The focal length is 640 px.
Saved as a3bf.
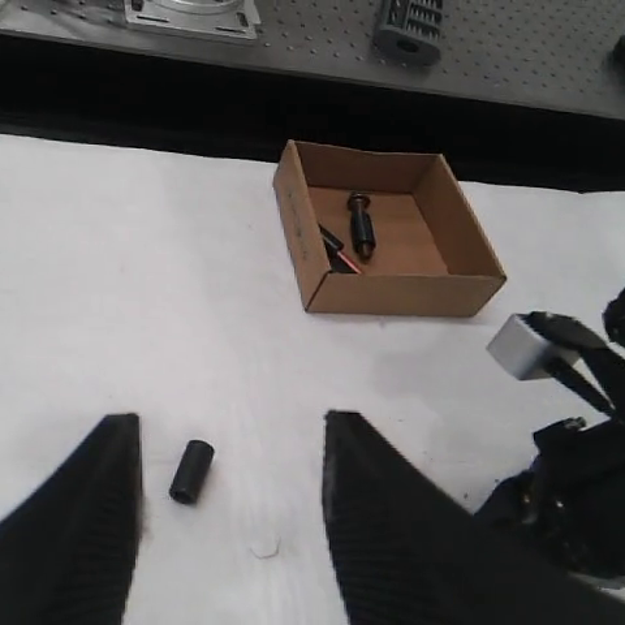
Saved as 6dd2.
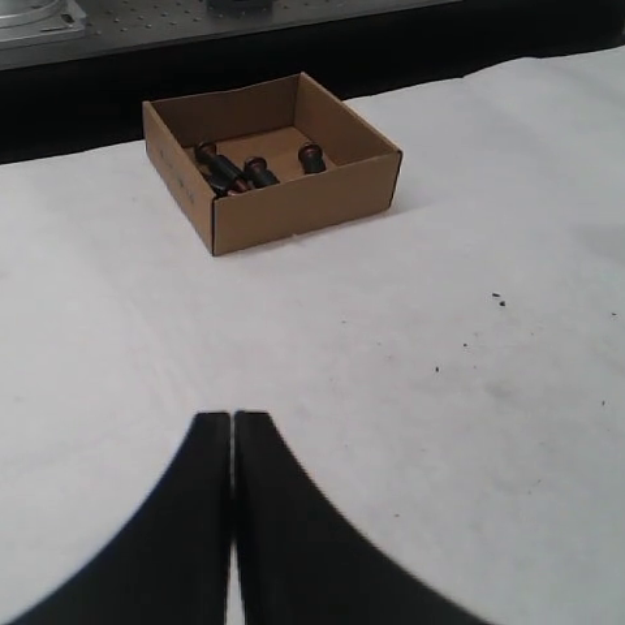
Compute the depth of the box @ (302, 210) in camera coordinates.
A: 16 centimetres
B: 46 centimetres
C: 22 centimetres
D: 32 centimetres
B
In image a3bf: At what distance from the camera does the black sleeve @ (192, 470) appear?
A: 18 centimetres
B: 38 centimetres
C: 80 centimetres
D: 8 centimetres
B
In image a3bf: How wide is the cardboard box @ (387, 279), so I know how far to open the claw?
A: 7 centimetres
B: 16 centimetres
B
